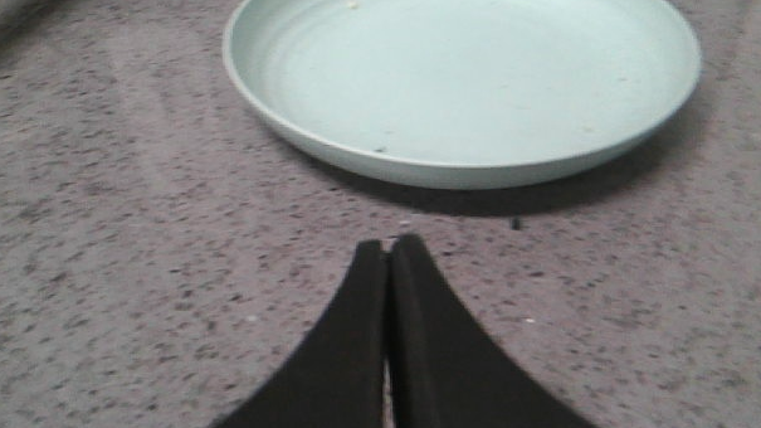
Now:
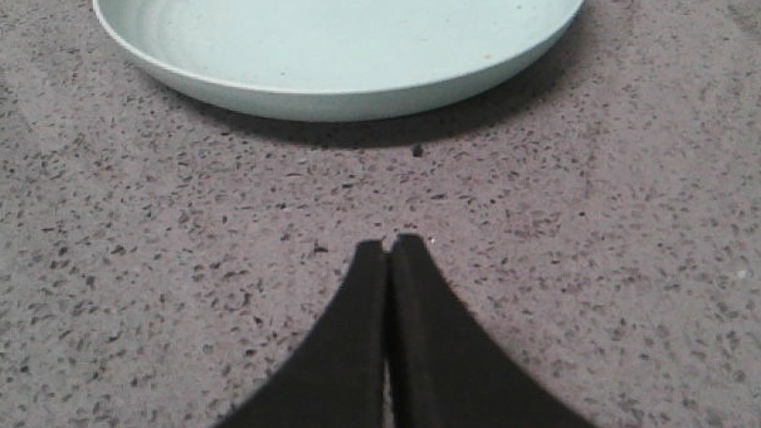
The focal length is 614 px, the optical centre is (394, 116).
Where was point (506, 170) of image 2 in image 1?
[605, 253]
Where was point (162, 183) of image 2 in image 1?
[276, 234]
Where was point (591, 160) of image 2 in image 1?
[693, 250]
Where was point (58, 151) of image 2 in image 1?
[185, 194]
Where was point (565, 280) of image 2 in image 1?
[663, 375]
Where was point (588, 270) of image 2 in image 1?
[687, 367]
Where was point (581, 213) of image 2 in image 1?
[682, 306]
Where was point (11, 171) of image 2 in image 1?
[143, 210]
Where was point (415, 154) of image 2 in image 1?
[514, 227]
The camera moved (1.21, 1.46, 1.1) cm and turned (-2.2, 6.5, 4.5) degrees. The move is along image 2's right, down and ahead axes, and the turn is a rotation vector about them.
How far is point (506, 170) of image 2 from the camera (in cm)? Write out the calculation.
In image 1: (605, 253)
Lens distortion: small
Without the rotation = (605, 253) rotated by (2.2, -6.5, -4.5) degrees = (537, 211)
Shift in y = 211 - 170 = 41 px
Pixels from centre = 211 - 116 = 95 px
Depth = (focal length × move down - pixels from centre × move ahead) / shift = (614 × 1.46 - 95 × 1.1) / 41 = (896.44 - 104.5) / 41 = 791.94 / 41 = 19.3 cm
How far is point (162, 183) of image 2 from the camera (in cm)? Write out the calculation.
In image 1: (276, 234)
Lens distortion: small
Without the rotation = (276, 234) rotated by (2.2, -6.5, -4.5) degrees = (212, 224)
Shift in x = 212 - 162 = 50 px
Pixels from centre = 212 - 394 = -182 px
Depth = (focal length × move right - pixels from centre × move ahead) / shift = (614 × 1.21 - (-182) × 1.1) / 50 = (742.94 - (-200.2)) / 50 = 943.14 / 50 = 18.9 cm
